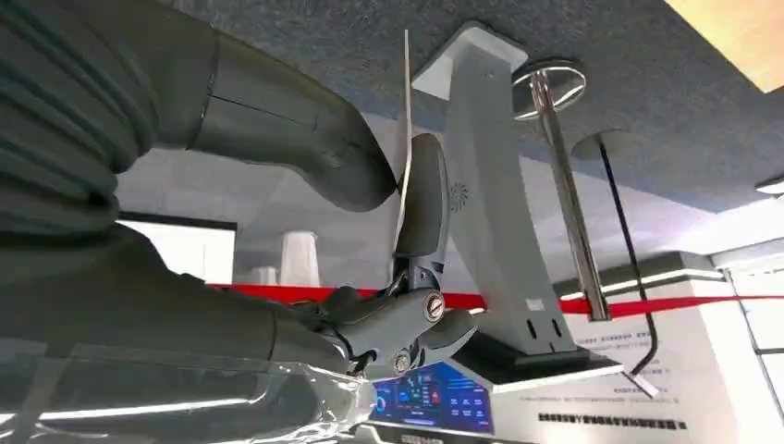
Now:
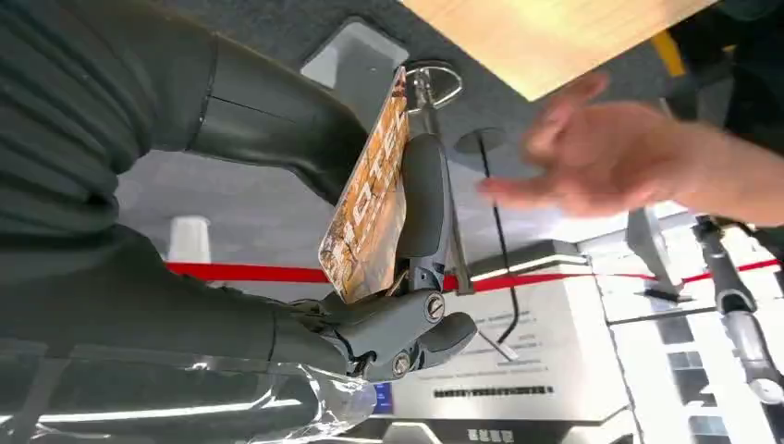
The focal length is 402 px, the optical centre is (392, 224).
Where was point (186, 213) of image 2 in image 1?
[296, 228]
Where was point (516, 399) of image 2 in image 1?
[637, 431]
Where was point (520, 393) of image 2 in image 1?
[642, 425]
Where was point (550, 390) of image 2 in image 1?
[682, 427]
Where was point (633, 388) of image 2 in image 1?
out of view
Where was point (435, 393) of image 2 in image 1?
[540, 416]
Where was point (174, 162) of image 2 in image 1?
[288, 181]
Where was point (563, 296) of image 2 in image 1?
[696, 316]
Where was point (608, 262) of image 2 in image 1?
[753, 277]
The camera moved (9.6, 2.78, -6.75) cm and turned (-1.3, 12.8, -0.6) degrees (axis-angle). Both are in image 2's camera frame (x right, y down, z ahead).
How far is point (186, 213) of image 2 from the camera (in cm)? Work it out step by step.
Same point in image 1: (296, 228)
Lens distortion: small
Without the rotation = (296, 228) rotated by (1.3, -12.8, 0.6) degrees = (194, 217)
Shift in x = 194 - 186 = 8 px, too small to triangulate
Estimated depth: about 264.1 cm
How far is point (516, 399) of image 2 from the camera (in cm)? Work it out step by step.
Same point in image 1: (637, 431)
Lens distortion: small
Without the rotation = (637, 431) rotated by (1.3, -12.8, 0.6) degrees = (523, 402)
Shift in x = 523 - 516 = 7 px, too small to triangulate
Estimated depth: about 507.2 cm
